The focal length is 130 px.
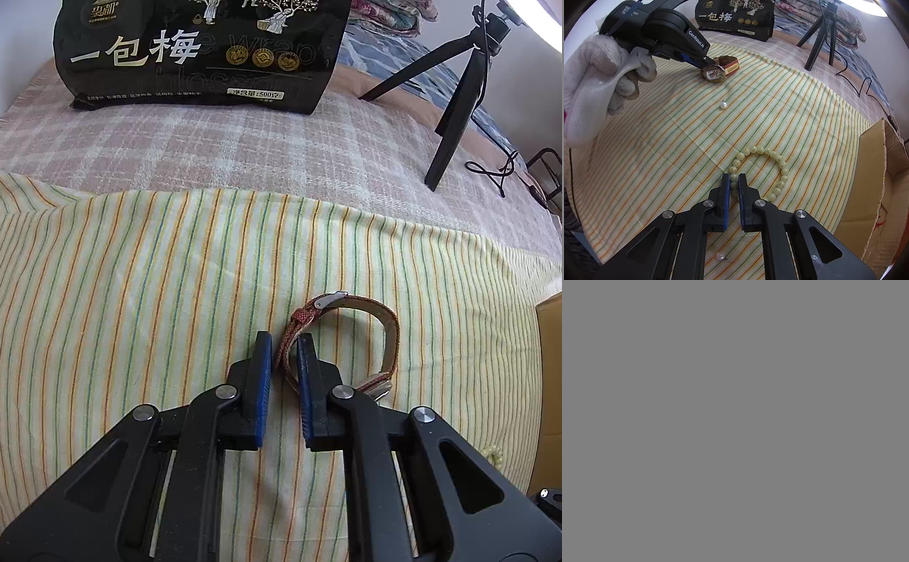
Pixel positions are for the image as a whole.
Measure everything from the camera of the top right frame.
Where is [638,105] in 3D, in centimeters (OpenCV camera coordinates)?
(-14.7, -5.8, 16.1)

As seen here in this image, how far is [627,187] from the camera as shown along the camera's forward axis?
0.376ft

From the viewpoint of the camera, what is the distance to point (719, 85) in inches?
6.98

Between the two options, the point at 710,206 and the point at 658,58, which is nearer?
the point at 710,206

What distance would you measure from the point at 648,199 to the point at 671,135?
3.10 inches

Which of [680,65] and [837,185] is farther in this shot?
[680,65]

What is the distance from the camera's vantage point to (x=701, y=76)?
7.29 inches

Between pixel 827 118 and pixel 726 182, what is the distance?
17.3 cm

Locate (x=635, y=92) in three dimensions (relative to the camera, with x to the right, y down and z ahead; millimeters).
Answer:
(-101, -53, 102)

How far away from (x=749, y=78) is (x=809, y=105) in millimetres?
100

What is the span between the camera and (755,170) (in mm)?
129

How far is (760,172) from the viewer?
0.422 feet

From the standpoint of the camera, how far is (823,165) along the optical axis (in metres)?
0.131

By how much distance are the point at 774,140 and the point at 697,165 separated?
0.087 m

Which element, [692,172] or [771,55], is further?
[771,55]

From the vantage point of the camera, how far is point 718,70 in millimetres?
165

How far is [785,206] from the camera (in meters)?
0.114
